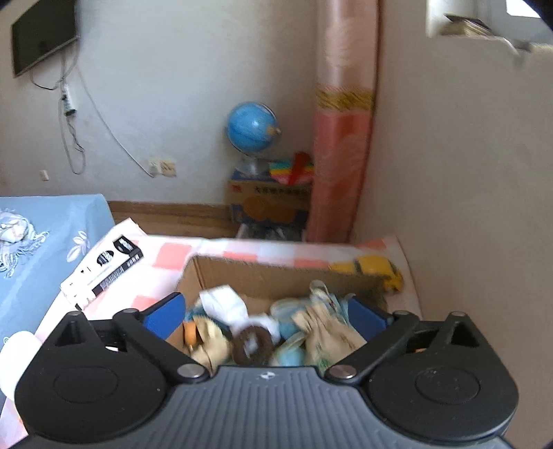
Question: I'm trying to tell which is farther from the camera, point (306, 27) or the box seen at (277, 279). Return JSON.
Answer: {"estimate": "point (306, 27)"}

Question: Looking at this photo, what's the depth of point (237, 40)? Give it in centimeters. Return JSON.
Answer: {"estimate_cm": 81.3}

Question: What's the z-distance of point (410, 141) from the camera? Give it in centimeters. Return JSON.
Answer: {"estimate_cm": 39.3}

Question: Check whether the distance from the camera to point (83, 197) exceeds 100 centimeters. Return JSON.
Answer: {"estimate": false}

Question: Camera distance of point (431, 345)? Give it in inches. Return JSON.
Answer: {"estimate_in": 2.4}

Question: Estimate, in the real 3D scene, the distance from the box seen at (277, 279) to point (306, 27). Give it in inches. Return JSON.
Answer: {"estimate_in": 38.8}

